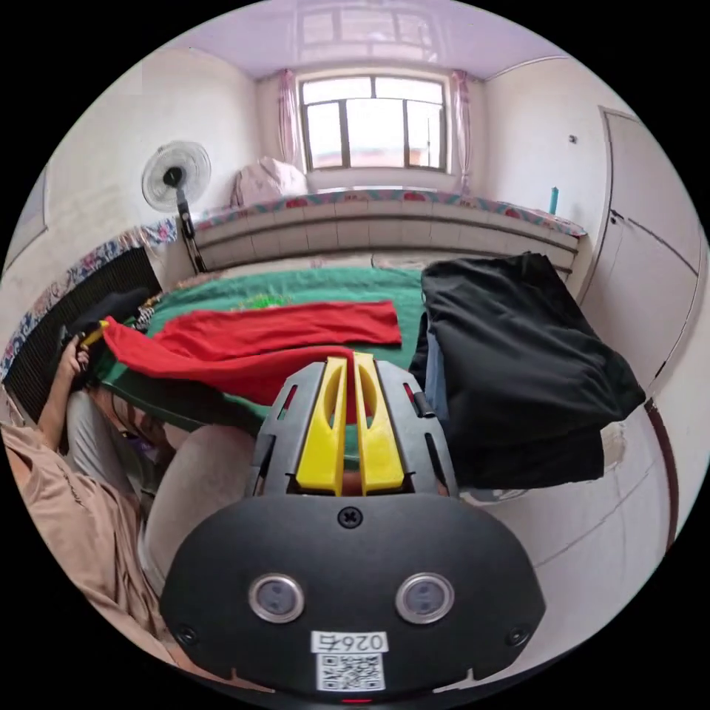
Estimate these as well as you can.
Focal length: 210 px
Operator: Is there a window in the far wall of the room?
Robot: Yes, there is a window in the far wall.
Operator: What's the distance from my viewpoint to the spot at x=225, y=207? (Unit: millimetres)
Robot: The spot at x=225, y=207 sits about 2001mm away.
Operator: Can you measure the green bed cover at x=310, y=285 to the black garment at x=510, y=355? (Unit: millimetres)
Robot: That's roughly 818mm.
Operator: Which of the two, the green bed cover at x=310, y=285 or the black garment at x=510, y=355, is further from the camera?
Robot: The green bed cover is further.
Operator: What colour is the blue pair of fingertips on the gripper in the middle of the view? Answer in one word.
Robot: Yellow
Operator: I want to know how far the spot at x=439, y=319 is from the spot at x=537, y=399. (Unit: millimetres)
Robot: Best guess: 229mm.
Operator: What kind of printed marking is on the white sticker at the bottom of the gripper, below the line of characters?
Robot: a black-and-white QR code
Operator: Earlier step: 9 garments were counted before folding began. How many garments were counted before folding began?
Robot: 9 garments were counted before folding began.
